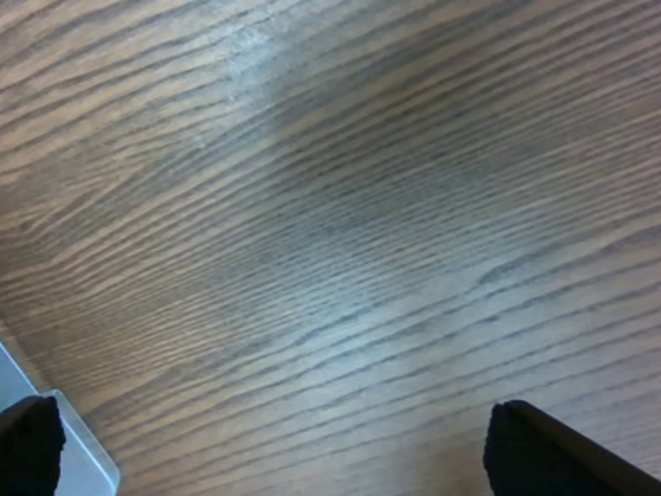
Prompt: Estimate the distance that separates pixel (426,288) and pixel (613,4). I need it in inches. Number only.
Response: 4.6

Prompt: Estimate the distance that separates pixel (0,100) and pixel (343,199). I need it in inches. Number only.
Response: 5.4

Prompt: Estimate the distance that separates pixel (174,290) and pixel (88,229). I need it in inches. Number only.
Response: 1.7

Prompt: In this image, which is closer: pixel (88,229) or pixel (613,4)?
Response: pixel (613,4)

